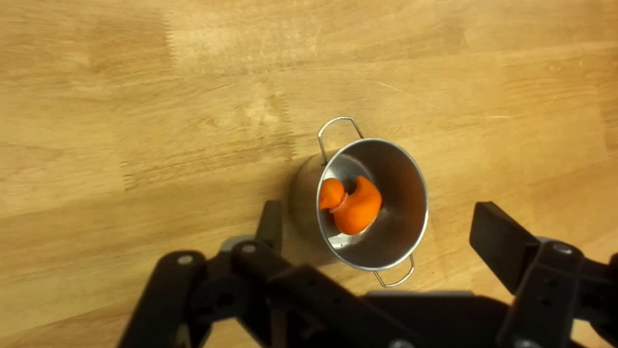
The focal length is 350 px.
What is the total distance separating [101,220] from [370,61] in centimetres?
26.5

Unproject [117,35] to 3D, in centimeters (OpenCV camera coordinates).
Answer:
(-14.3, -10.4, 26.2)

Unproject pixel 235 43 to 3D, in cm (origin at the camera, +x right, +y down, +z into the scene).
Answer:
(-6.2, -10.9, 29.3)

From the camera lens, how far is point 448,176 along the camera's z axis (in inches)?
14.51

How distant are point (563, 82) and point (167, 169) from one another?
464 mm

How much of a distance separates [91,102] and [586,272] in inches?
11.61

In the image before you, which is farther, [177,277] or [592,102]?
[592,102]

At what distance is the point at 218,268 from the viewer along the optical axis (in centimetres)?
11.2

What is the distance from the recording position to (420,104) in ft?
1.176

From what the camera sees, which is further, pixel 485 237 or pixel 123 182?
pixel 123 182

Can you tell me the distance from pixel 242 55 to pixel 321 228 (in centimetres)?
15.8

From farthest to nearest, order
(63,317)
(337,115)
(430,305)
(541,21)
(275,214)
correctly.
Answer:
(541,21), (337,115), (63,317), (275,214), (430,305)

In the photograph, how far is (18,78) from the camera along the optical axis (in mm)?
240

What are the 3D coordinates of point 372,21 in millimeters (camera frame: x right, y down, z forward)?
(60, -148, 340)

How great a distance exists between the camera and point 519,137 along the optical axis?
407 mm

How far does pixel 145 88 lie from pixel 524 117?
15.67 inches

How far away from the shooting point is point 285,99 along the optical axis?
1.007 ft

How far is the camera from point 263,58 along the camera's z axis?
0.989 feet

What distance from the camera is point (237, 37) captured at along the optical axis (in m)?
0.294

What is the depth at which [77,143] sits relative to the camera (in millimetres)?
251

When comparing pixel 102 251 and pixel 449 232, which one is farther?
pixel 449 232

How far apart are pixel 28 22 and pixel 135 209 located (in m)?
0.146

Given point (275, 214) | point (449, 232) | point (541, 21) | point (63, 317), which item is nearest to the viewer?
point (275, 214)
